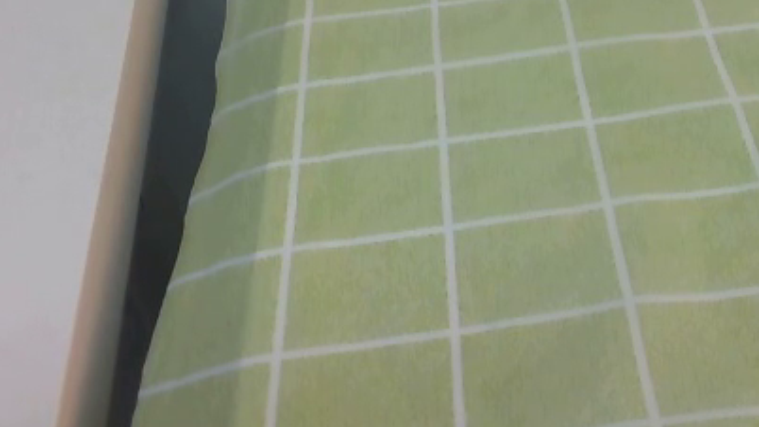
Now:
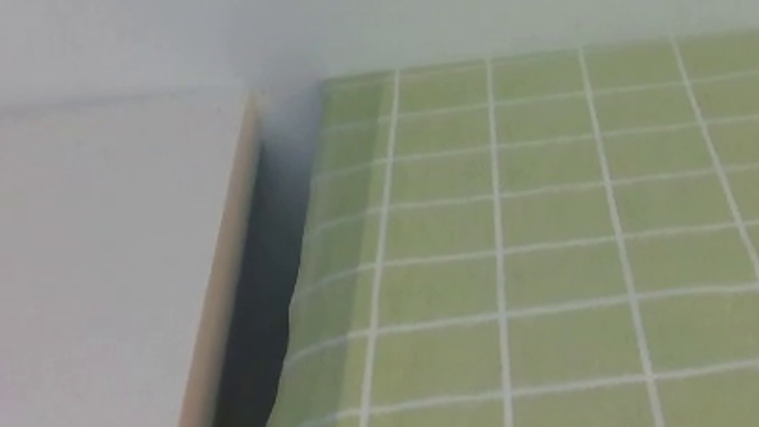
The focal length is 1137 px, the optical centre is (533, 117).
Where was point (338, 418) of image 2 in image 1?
[269, 169]
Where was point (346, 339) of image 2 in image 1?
[275, 92]
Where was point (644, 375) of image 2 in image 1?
[584, 120]
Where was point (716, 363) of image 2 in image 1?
[657, 108]
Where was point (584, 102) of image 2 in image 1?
out of view
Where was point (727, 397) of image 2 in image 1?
[668, 140]
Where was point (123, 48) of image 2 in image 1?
out of view
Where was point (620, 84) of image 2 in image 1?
out of view
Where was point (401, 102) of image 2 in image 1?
out of view
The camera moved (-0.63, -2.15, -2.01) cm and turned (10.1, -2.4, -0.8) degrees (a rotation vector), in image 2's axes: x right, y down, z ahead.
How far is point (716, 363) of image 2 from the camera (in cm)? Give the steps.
In image 1: (657, 108)
Lens distortion: small
Corrected for the turn = (657, 108) rotated by (-10.1, 2.4, 0.8) degrees = (706, 313)
Parallax in y = 313 - 363 = -50 px
Pixels from centre = 313 - 117 = 196 px
Depth = (focal length * move down - pixels from centre * move ahead) / parallax = (1137 * (-2.15) - 196 * (-2.01)) / (-50) = (-2444.55 - (-393.96)) / (-50) = -2050.59 / (-50) = 41.0 cm
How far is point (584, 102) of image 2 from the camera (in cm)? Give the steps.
In image 1: out of view, so can't triangulate
Estimated depth: about 59.1 cm
